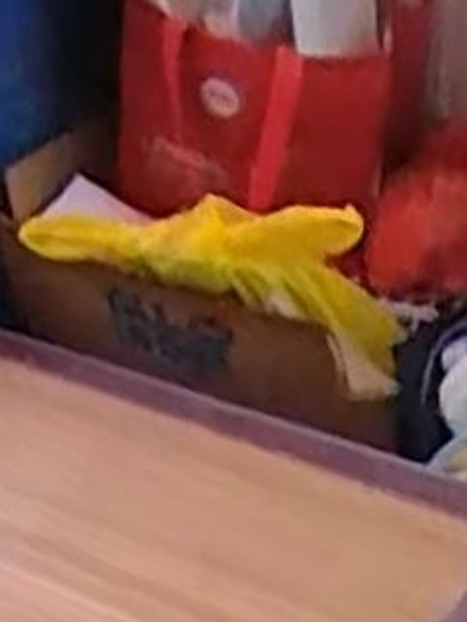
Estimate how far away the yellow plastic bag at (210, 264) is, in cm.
108.1
